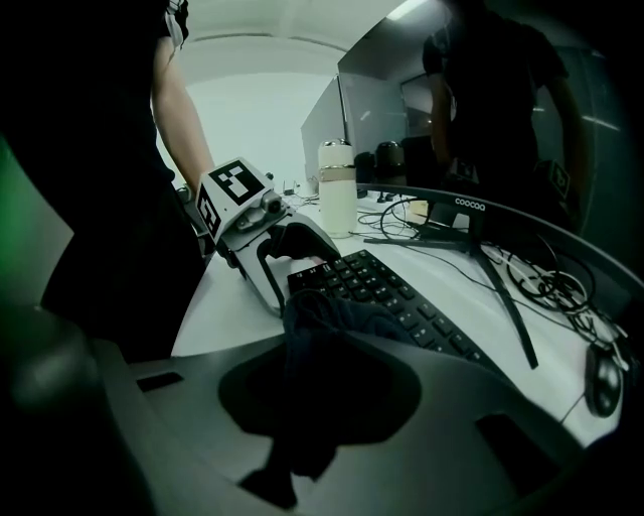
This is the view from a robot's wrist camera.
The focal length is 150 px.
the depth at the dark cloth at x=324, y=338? around 0.094 metres
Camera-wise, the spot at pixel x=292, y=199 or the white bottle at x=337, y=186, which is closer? the white bottle at x=337, y=186
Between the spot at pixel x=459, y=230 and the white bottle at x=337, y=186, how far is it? around 0.299 metres
